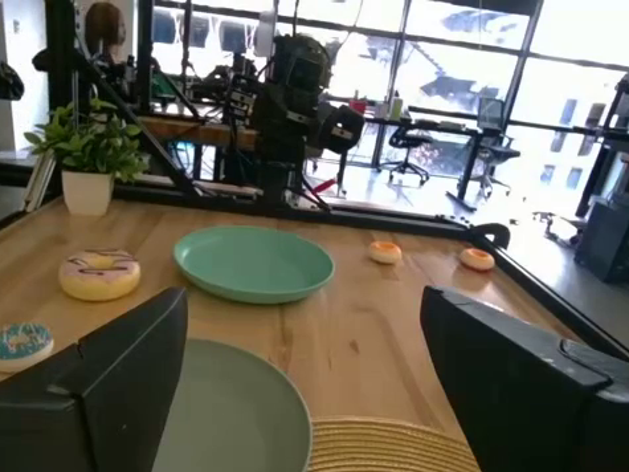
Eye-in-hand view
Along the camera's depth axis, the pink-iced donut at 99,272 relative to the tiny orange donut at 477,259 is closer.
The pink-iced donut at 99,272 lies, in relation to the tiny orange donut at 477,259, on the left side of it in the image.
